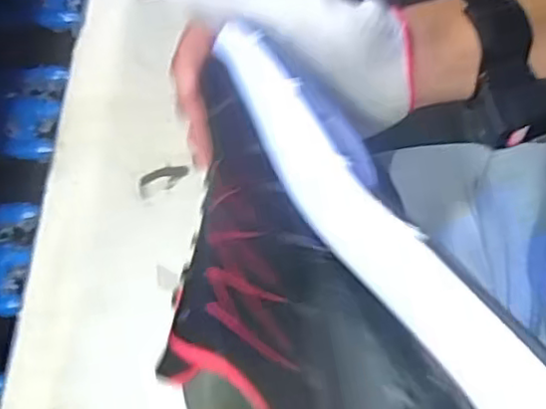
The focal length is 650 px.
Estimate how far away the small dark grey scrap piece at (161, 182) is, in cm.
49.6
